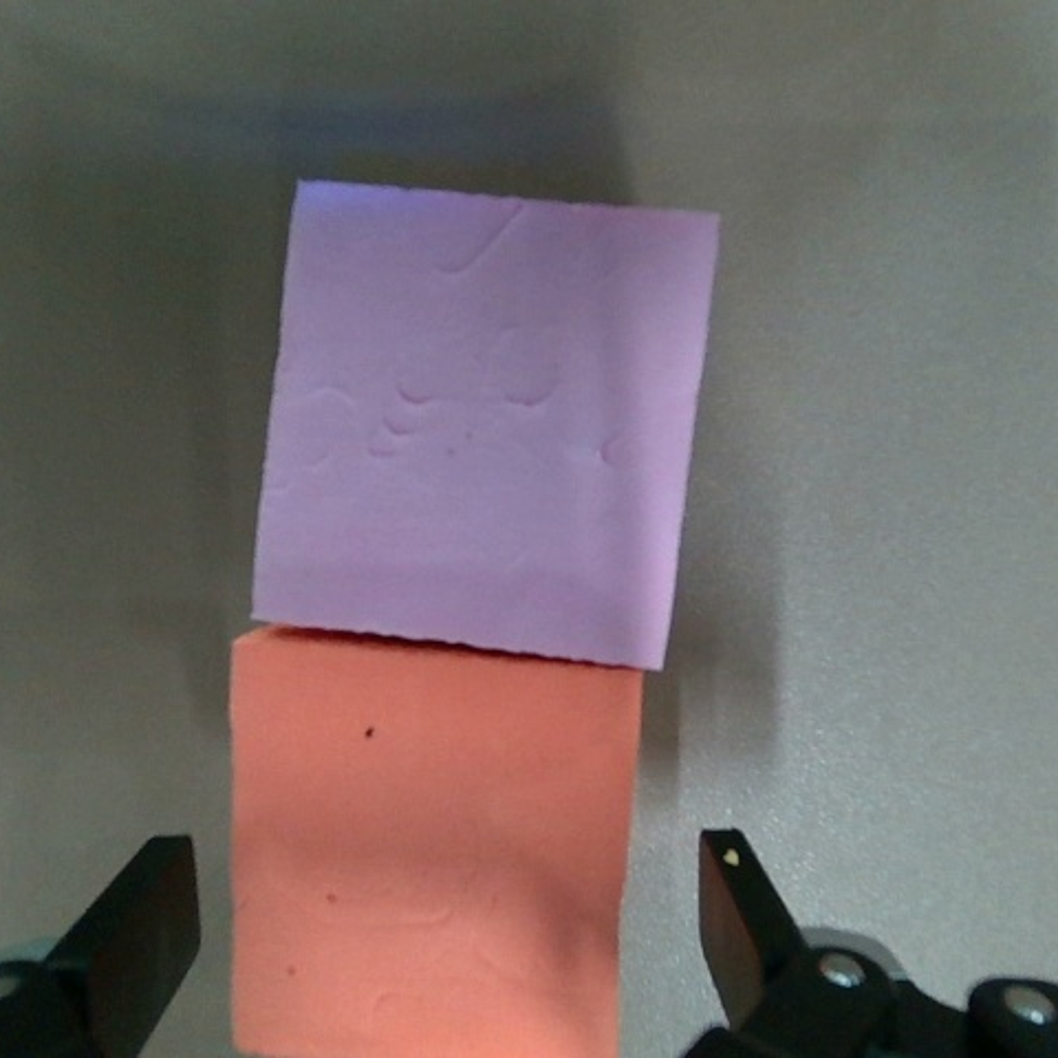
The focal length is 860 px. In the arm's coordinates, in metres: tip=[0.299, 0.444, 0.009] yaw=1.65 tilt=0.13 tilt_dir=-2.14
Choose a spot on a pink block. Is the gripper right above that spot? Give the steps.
Pink block: at (483, 452)
Spot straight below the gripper: (449, 842)
Gap right in the image ≈ 0.013 m
Gap up in the image ≈ 0.073 m
Image right, in the arm's axes = (cos(yaw), sin(yaw)) = (cos(1.65), sin(1.65)) = (-0.079, 0.997)
Image up, in the arm's axes = (-sin(yaw), cos(yaw)) = (-0.997, -0.079)
Move = gap right · image right + gap up · image up = 0.013 · (-0.079, 0.997) + 0.073 · (-0.997, -0.079) = (-0.074, 0.007) m
Goal = tip + move = (0.299, 0.444) + (-0.074, 0.007) = (0.225, 0.451) m
Length of the move = √((-0.074)² + 0.007²) = 0.074 m
Lined up (within 0.02 m)? 0.074 ≥ 0.02, so no
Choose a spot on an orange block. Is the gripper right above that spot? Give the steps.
Orange block: at (430, 849)
Spot straight below the gripper: (449, 842)
Gap right in the image ≈ 0.004 m
Gap up in the image ≈ 0.017 m
Image right, in the arm's axes = (cos(yaw), sin(yaw)) = (cos(1.65), sin(1.65)) = (-0.079, 0.997)
Image up, in the arm's axes = (-sin(yaw), cos(yaw)) = (-0.997, -0.079)
Move = gap right · image right + gap up · image up = 0.004 · (-0.079, 0.997) + 0.017 · (-0.997, -0.079) = (-0.017, 0.003) m
Goal = tip + move = (0.299, 0.444) + (-0.017, 0.003) = (0.282, 0.447) m
Length of the move = √((-0.017)² + 0.003²) = 0.017 m
Lined up (within 0.02 m)? 0.017 < 0.02, so yes
